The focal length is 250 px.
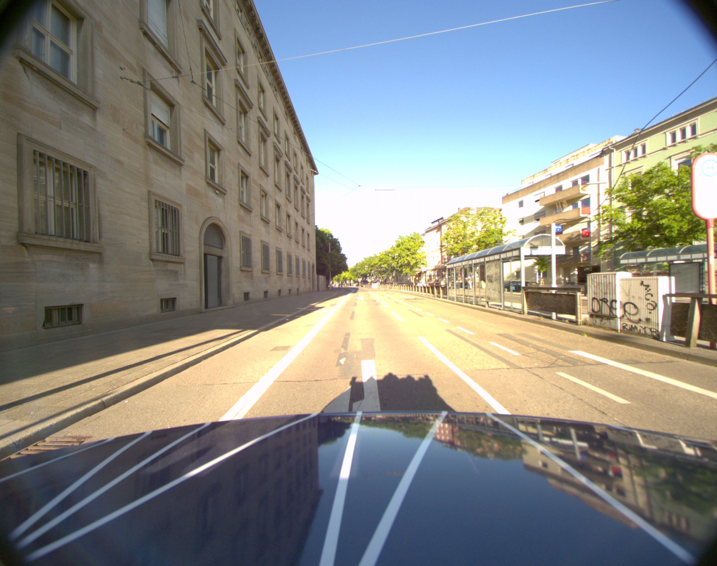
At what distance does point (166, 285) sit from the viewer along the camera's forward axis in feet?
31.7

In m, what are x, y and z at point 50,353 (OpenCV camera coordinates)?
(-6.97, 1.52, 5.67)

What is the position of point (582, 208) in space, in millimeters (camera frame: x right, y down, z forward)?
(26326, -9097, 29724)

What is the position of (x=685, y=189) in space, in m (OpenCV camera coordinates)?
(25.08, -7.44, 19.39)

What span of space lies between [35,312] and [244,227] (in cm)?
1131

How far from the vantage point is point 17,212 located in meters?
5.46

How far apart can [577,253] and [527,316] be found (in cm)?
3145

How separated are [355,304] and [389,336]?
11264 mm

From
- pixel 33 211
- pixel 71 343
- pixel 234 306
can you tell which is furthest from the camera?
pixel 234 306

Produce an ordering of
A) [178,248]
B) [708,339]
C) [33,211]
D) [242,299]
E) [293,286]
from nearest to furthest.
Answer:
[708,339]
[33,211]
[178,248]
[242,299]
[293,286]

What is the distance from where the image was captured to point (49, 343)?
601cm

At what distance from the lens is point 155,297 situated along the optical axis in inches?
358

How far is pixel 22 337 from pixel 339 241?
57.4 m

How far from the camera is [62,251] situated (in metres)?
6.23

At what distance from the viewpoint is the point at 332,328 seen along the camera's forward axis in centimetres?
940

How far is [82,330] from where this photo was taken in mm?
6712

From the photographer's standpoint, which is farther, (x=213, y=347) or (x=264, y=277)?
(x=264, y=277)

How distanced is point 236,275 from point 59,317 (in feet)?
29.0

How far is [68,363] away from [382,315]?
1025 centimetres

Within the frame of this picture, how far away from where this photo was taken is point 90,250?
6.84 metres

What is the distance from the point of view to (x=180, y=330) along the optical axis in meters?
8.40

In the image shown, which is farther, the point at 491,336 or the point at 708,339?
the point at 491,336

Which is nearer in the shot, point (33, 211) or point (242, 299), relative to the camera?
point (33, 211)
